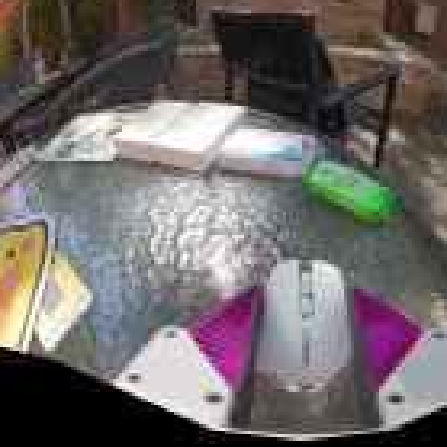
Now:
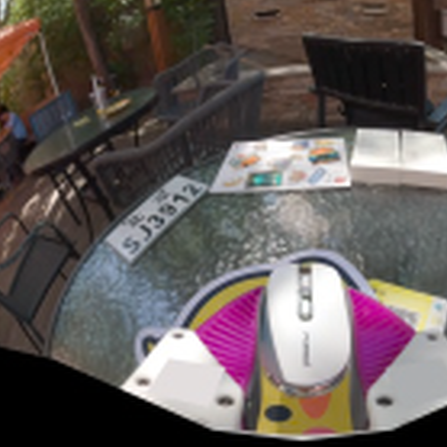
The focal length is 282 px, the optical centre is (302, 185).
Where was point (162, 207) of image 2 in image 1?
[9, 170]
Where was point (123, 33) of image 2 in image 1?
[95, 3]
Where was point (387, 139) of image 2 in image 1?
[170, 112]
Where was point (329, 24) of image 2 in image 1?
[296, 6]
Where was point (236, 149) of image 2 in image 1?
[74, 121]
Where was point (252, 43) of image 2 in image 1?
hidden
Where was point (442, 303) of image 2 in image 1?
[86, 298]
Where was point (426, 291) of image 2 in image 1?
[84, 278]
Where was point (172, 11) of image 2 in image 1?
out of view
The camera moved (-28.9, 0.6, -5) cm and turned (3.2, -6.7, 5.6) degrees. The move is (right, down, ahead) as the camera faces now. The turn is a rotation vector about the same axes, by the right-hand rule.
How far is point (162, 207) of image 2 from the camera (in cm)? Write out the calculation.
Same point in image 1: (9, 170)
Lens distortion: too large to triangulate
Estimated depth ≈ 39.1 cm
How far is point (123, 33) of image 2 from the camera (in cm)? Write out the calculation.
Same point in image 1: (95, 3)
Lens distortion: too large to triangulate
Estimated depth ≈ 286.8 cm
